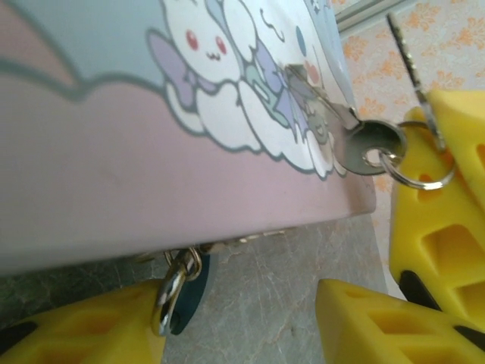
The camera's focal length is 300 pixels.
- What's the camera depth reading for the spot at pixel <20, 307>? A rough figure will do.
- about 8 centimeters
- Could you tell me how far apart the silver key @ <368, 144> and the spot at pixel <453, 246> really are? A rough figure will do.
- about 3 centimeters
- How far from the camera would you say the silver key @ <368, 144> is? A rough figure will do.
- about 7 centimeters
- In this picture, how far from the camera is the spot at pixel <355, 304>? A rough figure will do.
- about 7 centimeters
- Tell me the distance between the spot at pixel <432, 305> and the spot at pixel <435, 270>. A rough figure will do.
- about 1 centimeter
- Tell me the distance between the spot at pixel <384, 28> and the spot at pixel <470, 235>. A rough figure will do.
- about 65 centimeters
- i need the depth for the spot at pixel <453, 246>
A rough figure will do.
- about 7 centimeters
